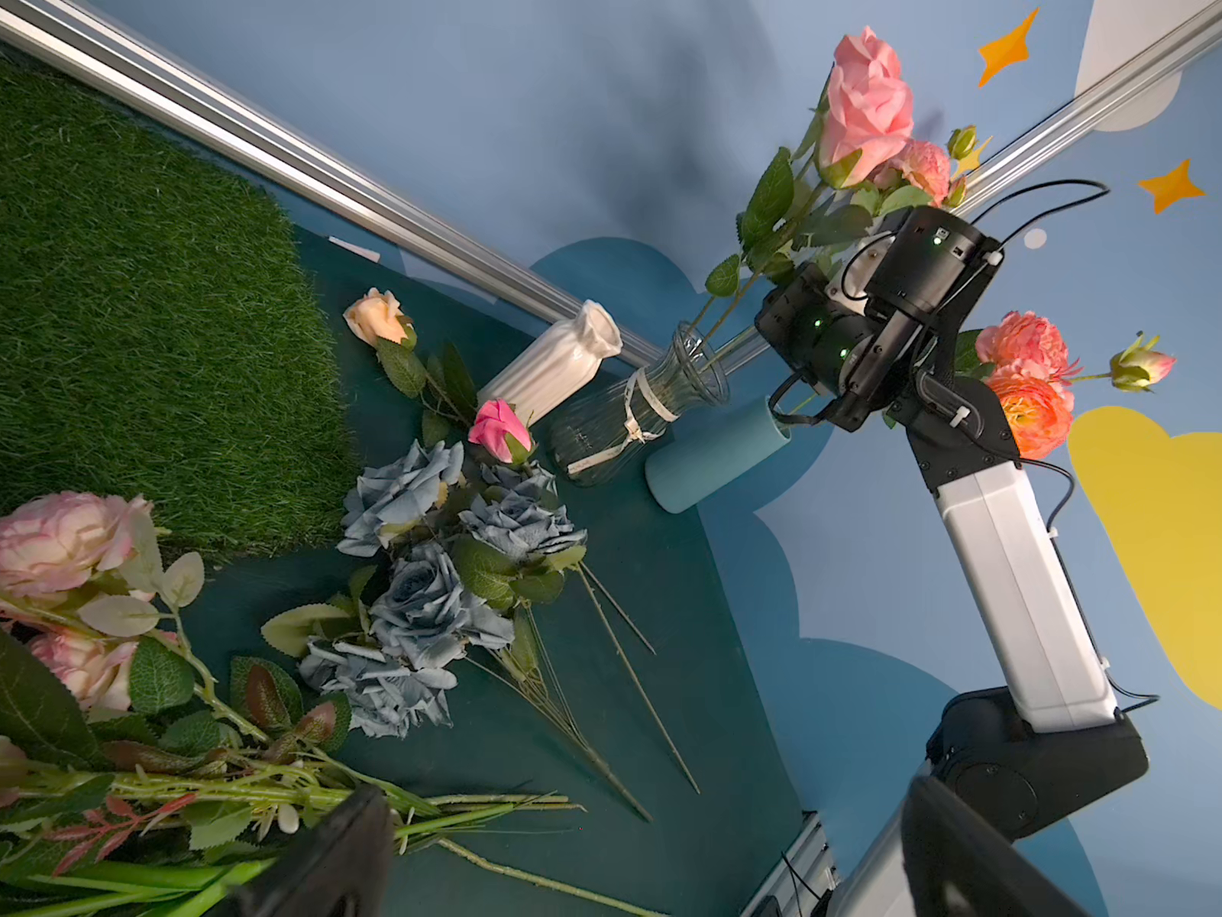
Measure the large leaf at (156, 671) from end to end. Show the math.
Actual size ≈ 3.4 cm
Endpoints: (145, 637), (169, 708)
Size in the image = √((169 − 145)² + (708 − 637)²) = 75 px
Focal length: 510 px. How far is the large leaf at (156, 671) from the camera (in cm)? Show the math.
Distance from the camera = focal length × actual size ÷ size in the image = 510 × 3.4 ÷ 75 = 23.1 cm
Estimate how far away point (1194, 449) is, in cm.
60.2
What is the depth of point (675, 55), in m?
0.445
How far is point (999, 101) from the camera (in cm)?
62.2
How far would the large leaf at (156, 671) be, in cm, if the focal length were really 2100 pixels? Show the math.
Distance from the camera = focal length × actual size ÷ size in the image = 2100 × 3.4 ÷ 75 = 95.2 cm
